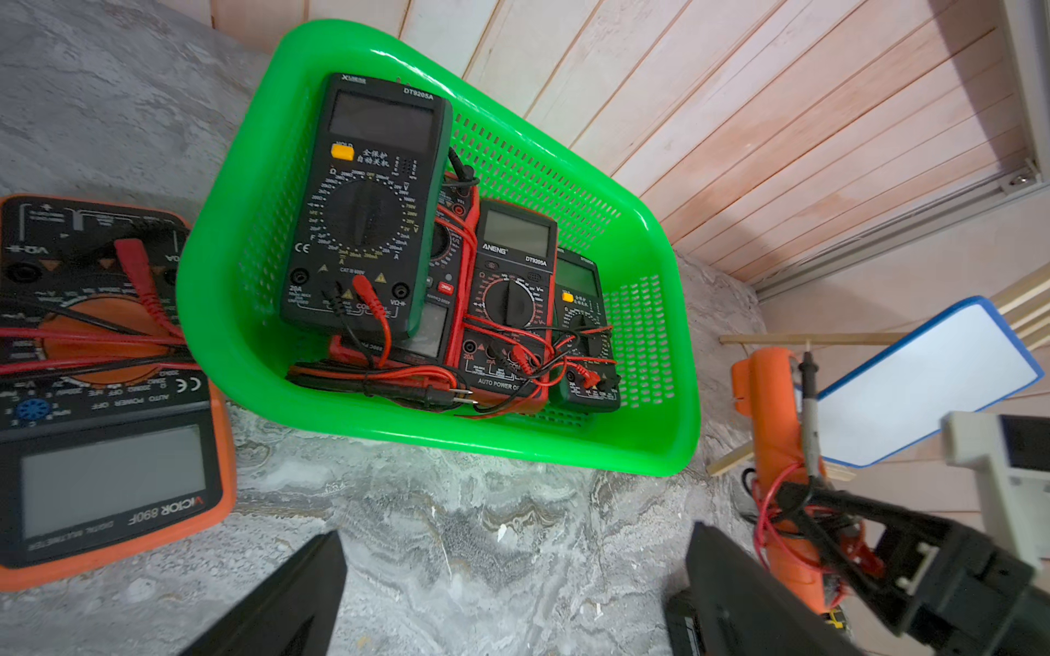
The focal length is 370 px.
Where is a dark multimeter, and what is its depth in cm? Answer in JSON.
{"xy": [384, 124], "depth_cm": 24.4}
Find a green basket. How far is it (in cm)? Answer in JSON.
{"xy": [246, 347], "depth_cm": 16.6}
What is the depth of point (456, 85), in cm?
28.8
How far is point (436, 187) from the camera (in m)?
0.24
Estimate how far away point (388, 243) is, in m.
0.22
